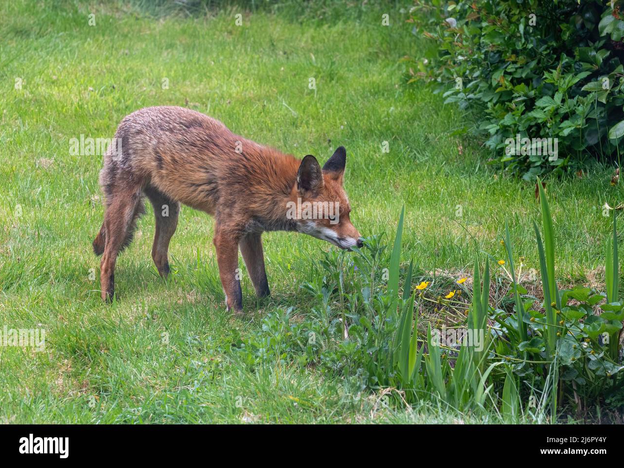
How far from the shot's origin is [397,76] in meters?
11.7

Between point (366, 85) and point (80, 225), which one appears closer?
point (80, 225)

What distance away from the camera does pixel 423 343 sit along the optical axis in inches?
212

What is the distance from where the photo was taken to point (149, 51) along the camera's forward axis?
1282cm

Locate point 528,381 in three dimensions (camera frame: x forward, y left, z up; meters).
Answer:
(4.94, -1.60, -1.09)

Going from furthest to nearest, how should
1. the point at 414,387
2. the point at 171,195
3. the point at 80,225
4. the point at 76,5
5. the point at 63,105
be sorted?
the point at 76,5 → the point at 63,105 → the point at 80,225 → the point at 171,195 → the point at 414,387

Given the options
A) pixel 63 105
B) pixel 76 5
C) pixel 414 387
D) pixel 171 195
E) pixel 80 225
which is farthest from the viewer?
pixel 76 5

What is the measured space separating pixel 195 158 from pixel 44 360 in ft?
7.32

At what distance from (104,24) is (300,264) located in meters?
9.40

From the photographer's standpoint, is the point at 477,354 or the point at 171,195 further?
the point at 171,195

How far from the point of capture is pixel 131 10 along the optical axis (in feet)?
47.2

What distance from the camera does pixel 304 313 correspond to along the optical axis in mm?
5926

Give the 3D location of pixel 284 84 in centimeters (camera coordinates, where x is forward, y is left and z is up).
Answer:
(1152, 48, 256)

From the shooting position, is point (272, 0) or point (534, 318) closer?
point (534, 318)

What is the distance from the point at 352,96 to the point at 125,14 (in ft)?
20.1

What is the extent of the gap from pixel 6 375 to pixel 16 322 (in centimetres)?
92

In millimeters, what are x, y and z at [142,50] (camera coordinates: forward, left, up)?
(12800, 3244, 3510)

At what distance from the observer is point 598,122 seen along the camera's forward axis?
24.7 ft

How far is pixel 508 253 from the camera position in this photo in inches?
180

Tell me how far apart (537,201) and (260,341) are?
13.3ft

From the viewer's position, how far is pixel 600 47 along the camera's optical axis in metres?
7.58
